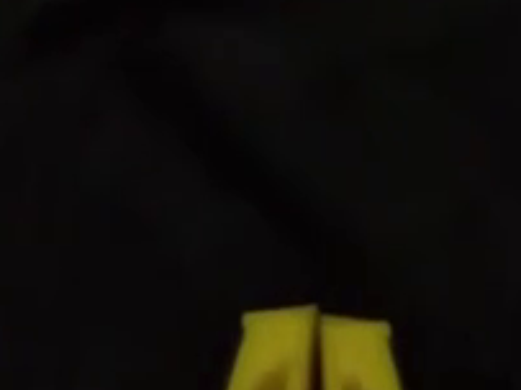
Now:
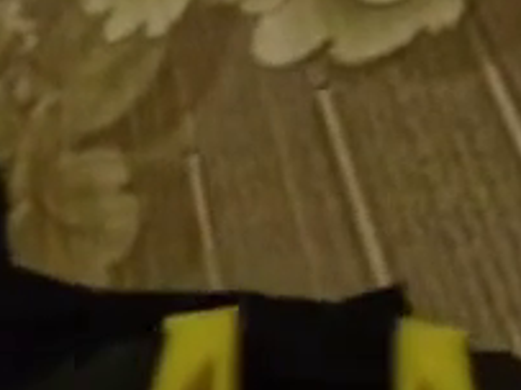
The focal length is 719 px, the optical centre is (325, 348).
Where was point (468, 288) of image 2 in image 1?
out of view
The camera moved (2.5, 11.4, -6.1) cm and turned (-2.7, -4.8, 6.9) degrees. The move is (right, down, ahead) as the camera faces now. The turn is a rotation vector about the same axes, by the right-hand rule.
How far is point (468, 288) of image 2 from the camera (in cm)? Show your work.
Same point in image 1: out of view, so can't triangulate
Depth: about 19.5 cm
